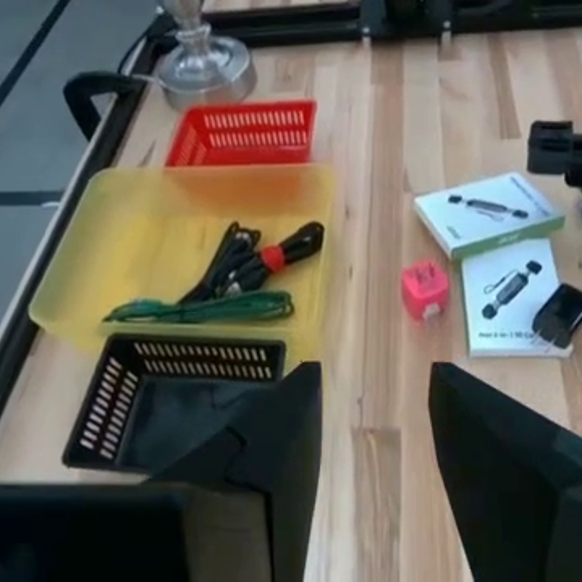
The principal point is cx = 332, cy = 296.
Estimate the black charger's position minus the fingertip point, component-wise along the camera axes x forward, y right, z up, in meters.
=> (0.300, 0.174, 0.008)
